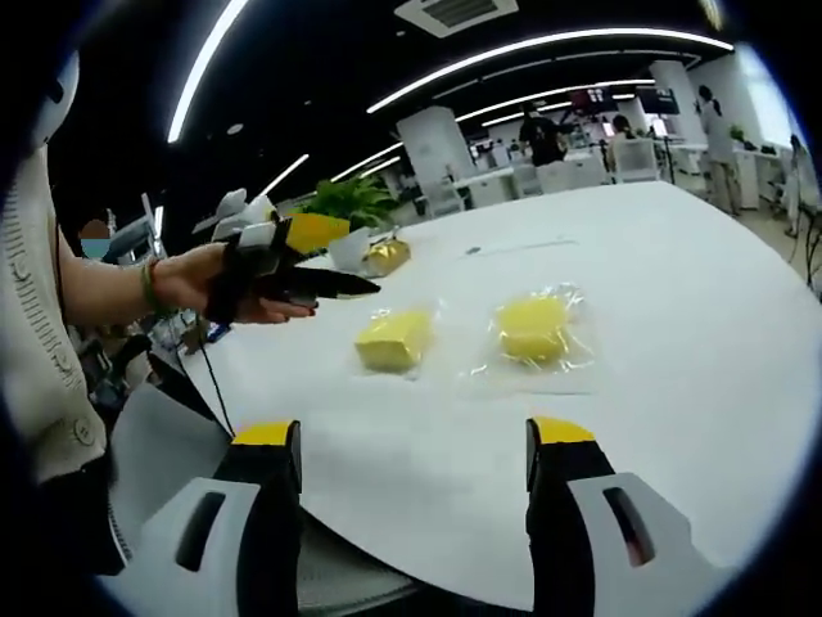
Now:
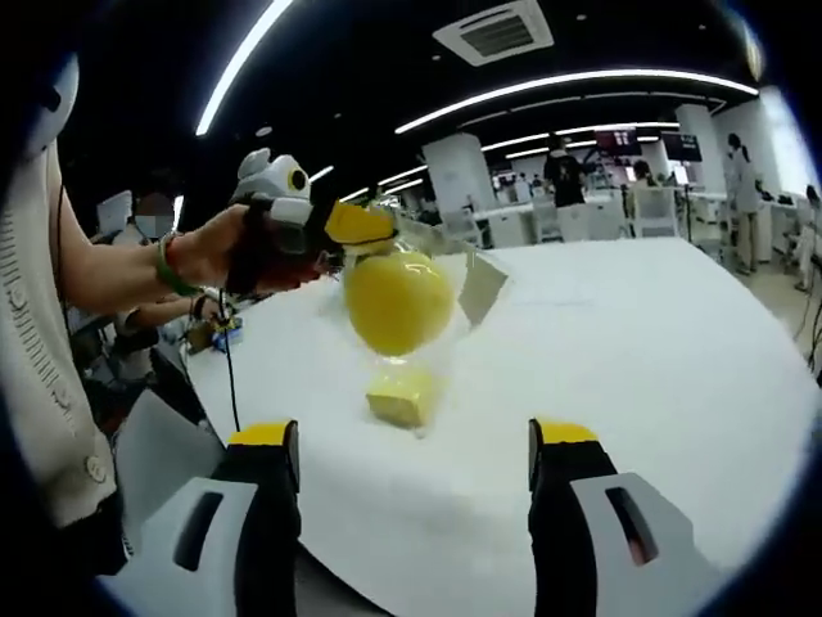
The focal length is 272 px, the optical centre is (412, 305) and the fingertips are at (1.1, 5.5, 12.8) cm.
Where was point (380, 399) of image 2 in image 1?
[368, 345]
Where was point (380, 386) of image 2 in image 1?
[367, 333]
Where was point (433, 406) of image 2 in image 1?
[422, 347]
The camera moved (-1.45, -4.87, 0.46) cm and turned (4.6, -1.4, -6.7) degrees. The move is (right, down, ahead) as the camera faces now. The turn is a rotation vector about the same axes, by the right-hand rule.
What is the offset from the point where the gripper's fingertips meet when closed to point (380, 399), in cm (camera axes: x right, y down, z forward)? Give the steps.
Same point in image 1: (368, 345)
Lens distortion: too large to triangulate
Depth by eye ~ 34.4 cm
Right of the camera ~ -4.3 cm
Down from the camera ~ 12.5 cm
From the fingertips = (right, down, depth) - fingertips = (-4.3, 12.5, 34.4) - (1.1, 5.5, 12.8) = (-5.4, 7.0, 21.6) cm
Between the fingers? no
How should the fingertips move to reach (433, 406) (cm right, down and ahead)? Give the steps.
Same point in image 1: (422, 347)
Lens distortion: too large to triangulate
Depth by eye ~ 34.1 cm
Right of the camera ~ 2.7 cm
Down from the camera ~ 13.4 cm
From the fingertips = (right, down, depth) - fingertips = (2.7, 13.4, 34.1) - (1.1, 5.5, 12.8) = (1.6, 7.9, 21.3) cm
Between the fingers? no
